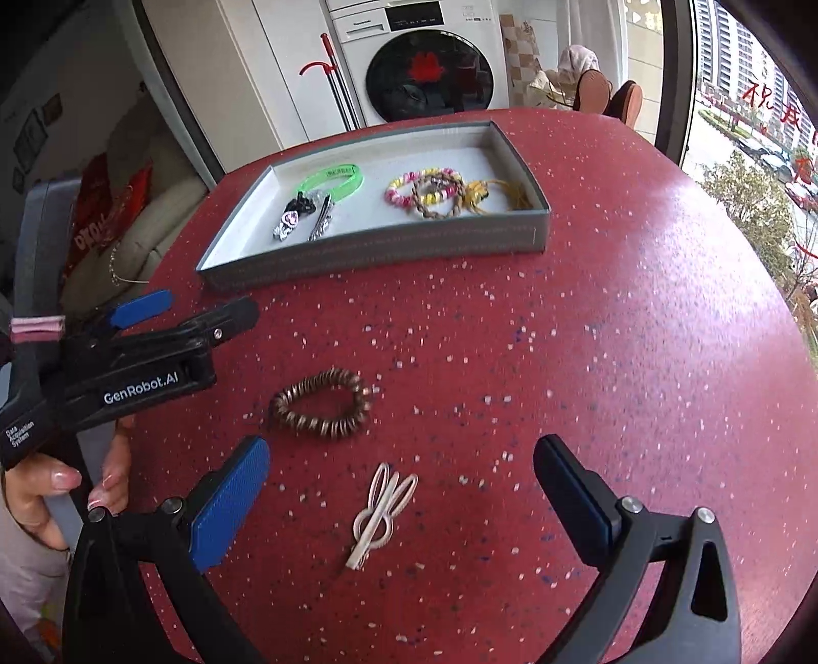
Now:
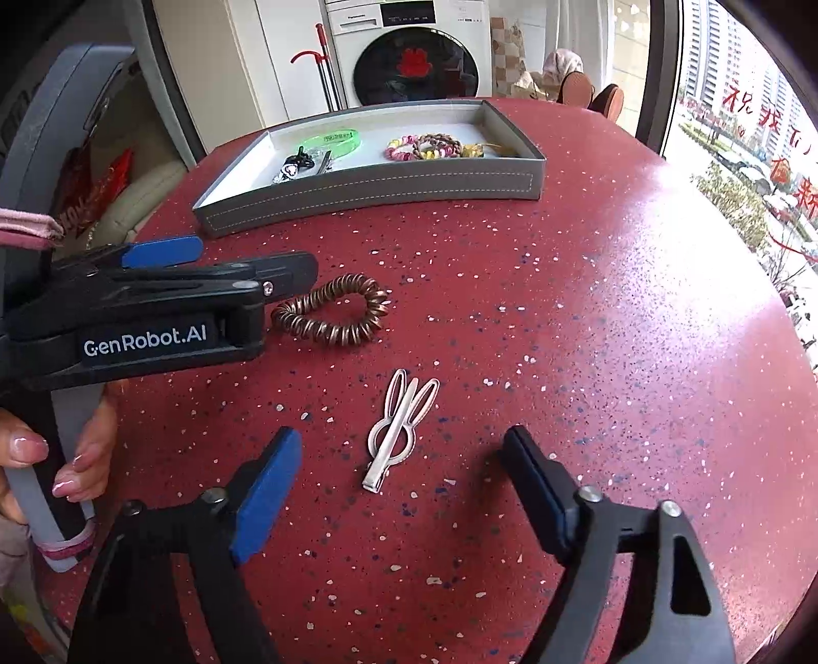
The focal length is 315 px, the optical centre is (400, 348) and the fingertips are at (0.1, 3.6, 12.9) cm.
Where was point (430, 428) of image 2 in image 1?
[407, 517]
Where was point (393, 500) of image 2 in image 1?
[372, 577]
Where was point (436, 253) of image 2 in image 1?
[428, 331]
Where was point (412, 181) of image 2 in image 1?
[407, 242]
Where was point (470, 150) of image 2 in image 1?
[473, 190]
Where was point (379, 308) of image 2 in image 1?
[364, 406]
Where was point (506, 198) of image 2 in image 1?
[508, 252]
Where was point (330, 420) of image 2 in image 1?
[323, 504]
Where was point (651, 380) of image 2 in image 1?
[634, 474]
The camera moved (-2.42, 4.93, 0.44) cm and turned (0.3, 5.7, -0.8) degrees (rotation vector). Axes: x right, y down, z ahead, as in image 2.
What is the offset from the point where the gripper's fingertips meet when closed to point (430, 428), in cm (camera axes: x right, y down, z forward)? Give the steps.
Same point in image 1: (407, 517)
Lens distortion: too large to triangulate
Depth ≈ 13.0 cm
Right of the camera = (x - centre x) × depth / focal length = (430 - 400) × 13.0 / 315 = 1.2 cm
Down from the camera = (y - centre y) × depth / focal length = (428 - 348) × 13.0 / 315 = 3.3 cm
From the fingertips = (right, down, depth) - fingertips = (1.2, 3.3, 13.0) - (0.1, 3.6, 12.9) = (1.1, -0.3, 0.1) cm
Would closing now pinch that exact spot? yes
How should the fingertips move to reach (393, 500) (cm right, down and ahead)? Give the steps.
Same point in image 1: (372, 577)
Lens distortion: too large to triangulate
Depth ≈ 11.5 cm
Right of the camera ≈ -0.2 cm
Down from the camera ≈ 6.0 cm
From the fingertips = (right, down, depth) - fingertips = (-0.2, 6.0, 11.5) - (0.1, 3.6, 12.9) = (-0.3, 2.4, -1.4) cm
Would closing now pinch that exact spot? no
